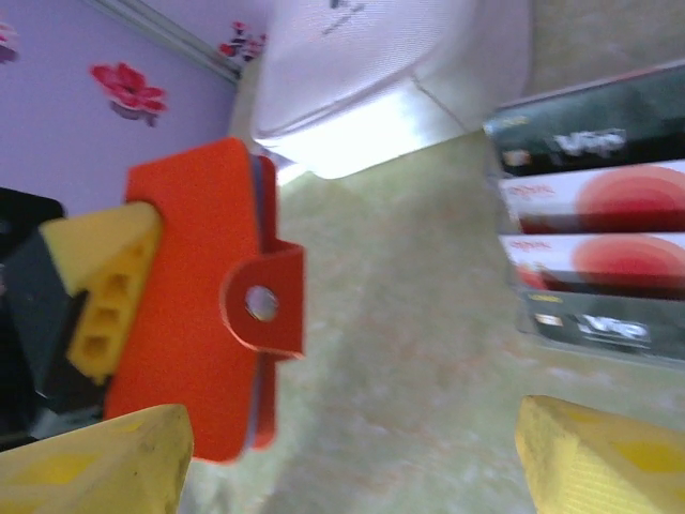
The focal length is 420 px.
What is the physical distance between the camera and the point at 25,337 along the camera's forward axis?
146 mm

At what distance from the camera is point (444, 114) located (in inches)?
12.84

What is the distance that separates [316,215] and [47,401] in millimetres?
352

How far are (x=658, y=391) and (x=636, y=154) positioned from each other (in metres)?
0.132

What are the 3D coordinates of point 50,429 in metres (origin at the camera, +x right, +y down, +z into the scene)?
(-0.106, 0.062, 0.148)

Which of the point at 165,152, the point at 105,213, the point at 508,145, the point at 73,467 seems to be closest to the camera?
the point at 73,467

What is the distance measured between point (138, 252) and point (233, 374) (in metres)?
0.059

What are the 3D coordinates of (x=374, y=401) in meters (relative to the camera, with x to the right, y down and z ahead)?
(0.024, 0.122, 0.354)

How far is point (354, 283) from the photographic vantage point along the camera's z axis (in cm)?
40.5

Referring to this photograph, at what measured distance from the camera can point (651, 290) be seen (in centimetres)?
20.6

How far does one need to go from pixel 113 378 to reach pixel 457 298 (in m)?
0.242

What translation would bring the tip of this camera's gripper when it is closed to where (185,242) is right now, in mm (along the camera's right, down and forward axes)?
(-57, -42, 51)

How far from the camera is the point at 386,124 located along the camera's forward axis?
35.0cm

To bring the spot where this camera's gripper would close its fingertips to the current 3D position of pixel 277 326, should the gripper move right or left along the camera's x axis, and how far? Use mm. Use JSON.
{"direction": "left", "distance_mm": 22}

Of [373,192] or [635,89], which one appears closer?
[635,89]

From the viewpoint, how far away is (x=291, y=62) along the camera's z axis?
41.2cm

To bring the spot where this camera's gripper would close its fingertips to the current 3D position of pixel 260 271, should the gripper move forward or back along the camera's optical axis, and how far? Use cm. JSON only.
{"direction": "forward", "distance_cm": 3.2}

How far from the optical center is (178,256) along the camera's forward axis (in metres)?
0.146

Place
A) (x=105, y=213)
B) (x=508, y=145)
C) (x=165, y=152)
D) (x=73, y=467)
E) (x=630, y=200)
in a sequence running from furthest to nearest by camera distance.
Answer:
(x=165, y=152), (x=508, y=145), (x=630, y=200), (x=105, y=213), (x=73, y=467)

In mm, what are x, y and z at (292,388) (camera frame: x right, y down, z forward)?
(-55, 135, 430)

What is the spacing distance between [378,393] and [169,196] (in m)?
0.261

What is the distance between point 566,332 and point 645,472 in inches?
7.96

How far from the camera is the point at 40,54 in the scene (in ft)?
1.962

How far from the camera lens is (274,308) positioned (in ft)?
0.415

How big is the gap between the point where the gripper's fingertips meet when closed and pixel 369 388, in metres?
0.279

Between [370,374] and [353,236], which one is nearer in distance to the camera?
[370,374]

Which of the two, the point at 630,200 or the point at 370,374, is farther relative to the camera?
the point at 370,374
